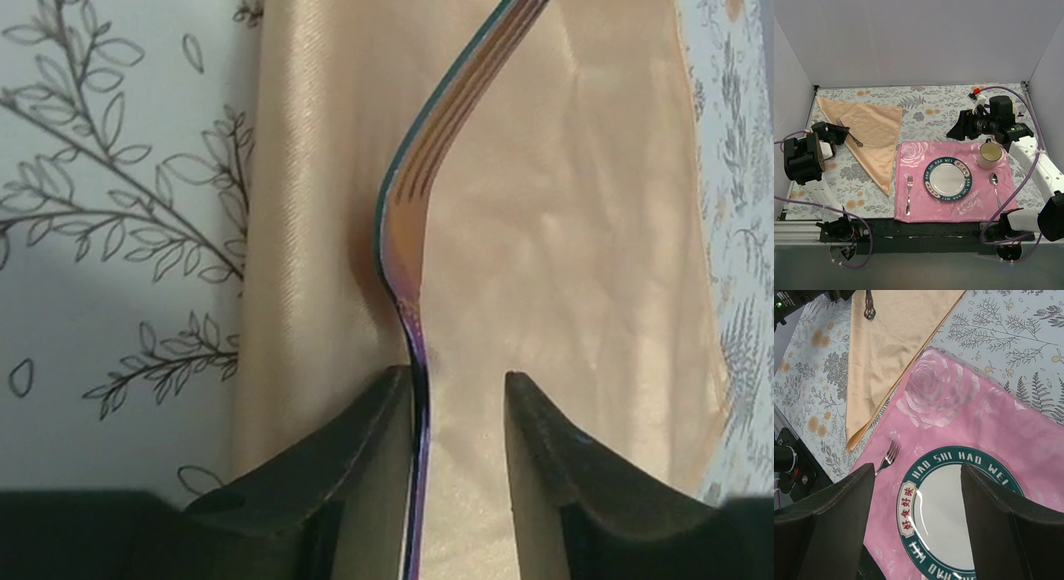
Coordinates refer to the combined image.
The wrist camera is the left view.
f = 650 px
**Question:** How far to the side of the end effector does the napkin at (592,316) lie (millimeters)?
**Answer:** 47 mm right

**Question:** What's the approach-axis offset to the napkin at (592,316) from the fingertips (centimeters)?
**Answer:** 6.5 cm

